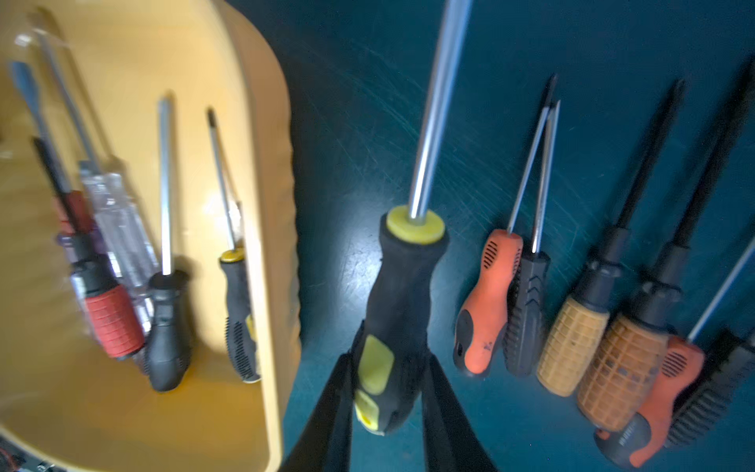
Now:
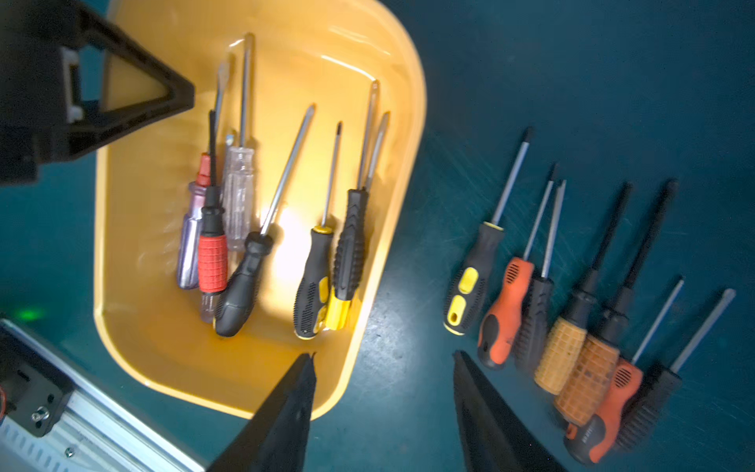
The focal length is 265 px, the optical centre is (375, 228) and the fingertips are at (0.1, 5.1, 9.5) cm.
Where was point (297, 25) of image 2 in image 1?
out of view
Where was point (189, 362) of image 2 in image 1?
[132, 429]
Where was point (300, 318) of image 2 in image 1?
[236, 364]
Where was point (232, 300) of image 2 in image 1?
[158, 355]
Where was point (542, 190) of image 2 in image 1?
[532, 124]
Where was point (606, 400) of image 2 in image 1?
[652, 395]
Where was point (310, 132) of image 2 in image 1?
[180, 132]
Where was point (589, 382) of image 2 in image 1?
[624, 382]
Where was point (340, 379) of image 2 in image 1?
[270, 447]
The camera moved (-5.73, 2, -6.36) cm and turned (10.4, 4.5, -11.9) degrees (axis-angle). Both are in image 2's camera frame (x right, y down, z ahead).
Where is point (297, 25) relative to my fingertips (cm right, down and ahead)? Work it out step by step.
Match in image 1: out of view, so can't triangulate
Depth by eye ≈ 18.1 cm
Right of the camera ≈ -5.4 cm
Down from the camera ≈ -13.0 cm
From the fingertips = (right, down, depth) − fingertips = (-5.4, -13.0, 18.1) − (0.1, 5.1, 9.5) = (-5.5, -18.1, 8.6) cm
Between the fingers? no
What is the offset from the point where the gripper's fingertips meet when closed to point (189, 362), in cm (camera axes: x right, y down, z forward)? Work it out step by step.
Match in image 1: (132, 429)
Lens distortion: small
Without the rotation = (132, 429) rotated by (-10.4, -4.5, 11.9) degrees = (-10, 467)
Shift in x = -10 − 189 = -199 px
Pixels from centre = -10 − 375 = -385 px
Depth = (focal length × move right − pixels from centre × move ahead) ÷ shift = (265 × (-5.73) − (-385) × (-6.36)) ÷ (-199) = (-1518.45 − 2448.6) ÷ (-199) = -3967.05 ÷ (-199) = 19.9 cm
Right of the camera ≈ -14.1 cm
Down from the camera ≈ 9.4 cm
From the fingertips = (right, down, depth) − fingertips = (-14.1, 9.4, 19.9) − (0.1, 5.1, 9.5) = (-14.2, 4.3, 10.4) cm
Between the fingers? no
